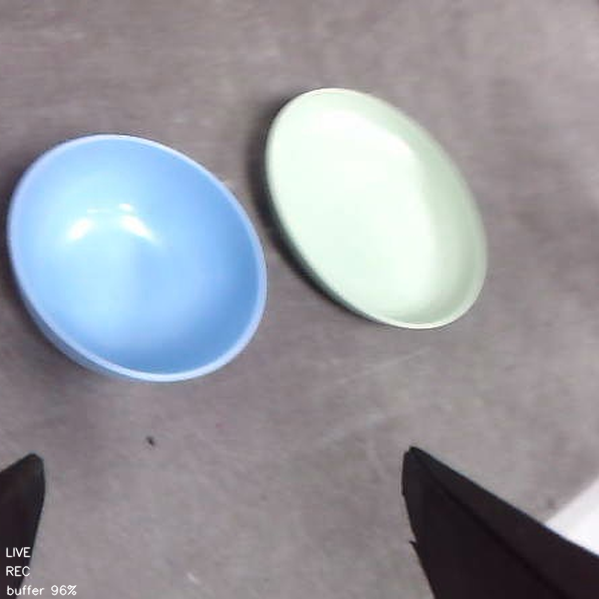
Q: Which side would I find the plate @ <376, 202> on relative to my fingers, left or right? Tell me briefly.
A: Right!
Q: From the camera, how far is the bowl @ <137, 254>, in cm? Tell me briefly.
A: Looks like 36.2 cm.
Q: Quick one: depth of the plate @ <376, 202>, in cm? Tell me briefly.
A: About 49.0 cm from the camera.
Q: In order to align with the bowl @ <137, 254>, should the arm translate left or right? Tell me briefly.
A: left
